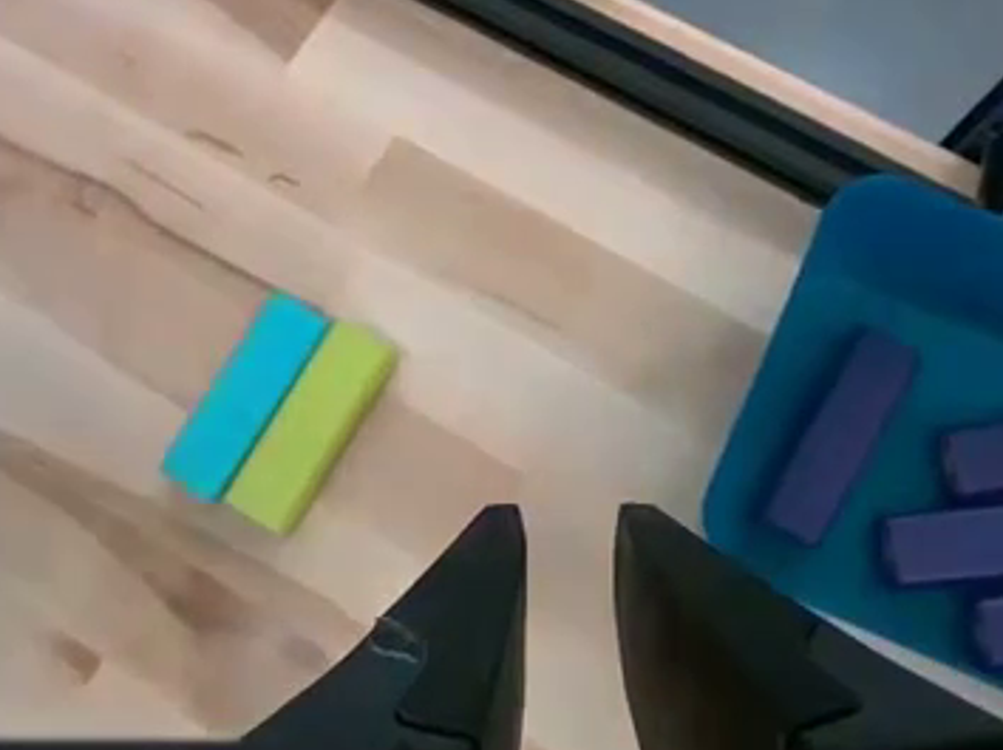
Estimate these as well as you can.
The yellow-green block located at (324, 406) width?
2.6 centimeters
Checking: how far is the yellow-green block located at (324, 406) from my camera right now?
32.2 centimeters
distance from the purple block located at (874, 383) to the yellow-green block located at (324, 406)?
18.8 centimeters
real length of the yellow-green block located at (324, 406)?
7.7 centimeters
